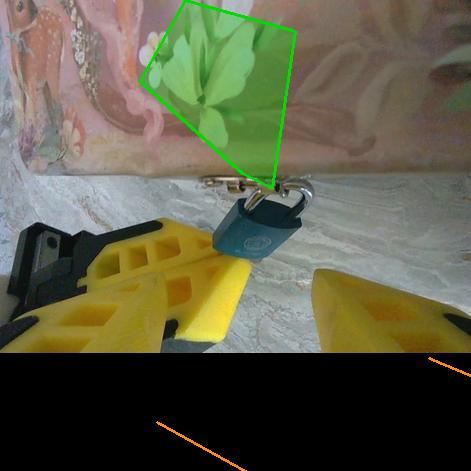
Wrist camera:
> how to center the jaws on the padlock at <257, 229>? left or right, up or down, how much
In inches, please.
0.2 inches to the right / 0.6 inches up.
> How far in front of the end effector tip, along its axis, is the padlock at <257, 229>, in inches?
0.4 inches.
